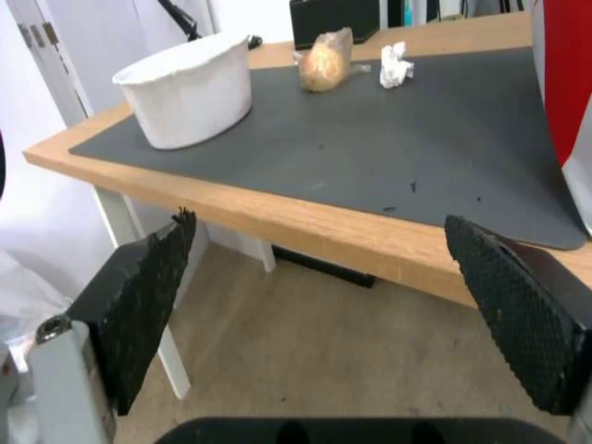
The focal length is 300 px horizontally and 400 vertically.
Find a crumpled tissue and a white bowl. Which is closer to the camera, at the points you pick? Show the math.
Crumpled tissue: pixel (394, 65), depth ~ 46.5 cm
White bowl: pixel (185, 86), depth ~ 42.1 cm
Compare the depths: 42.1 < 46.5
Closer: white bowl
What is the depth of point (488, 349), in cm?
101.4
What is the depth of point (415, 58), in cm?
55.4
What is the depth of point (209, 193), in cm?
36.8
